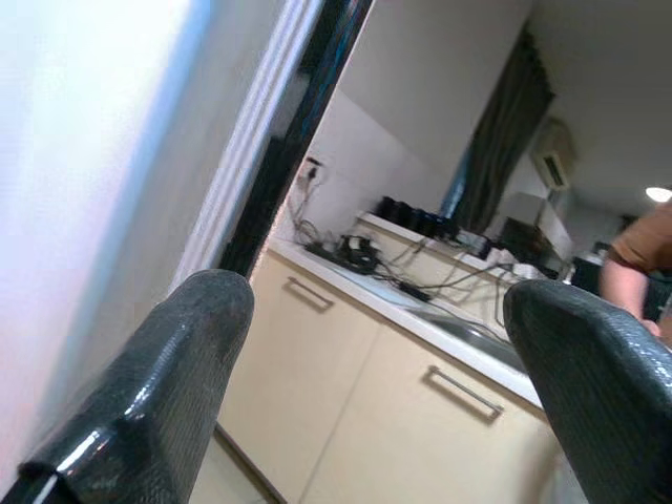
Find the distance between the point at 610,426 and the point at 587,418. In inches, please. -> Approx. 0.2 inches
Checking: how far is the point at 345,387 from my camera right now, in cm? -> Approx. 109.9 centimetres
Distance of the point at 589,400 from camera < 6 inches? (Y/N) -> Y
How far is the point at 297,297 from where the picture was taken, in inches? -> Approx. 47.5 inches
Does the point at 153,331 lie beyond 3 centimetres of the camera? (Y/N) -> Y
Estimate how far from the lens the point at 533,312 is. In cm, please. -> Approx. 9.2 centimetres
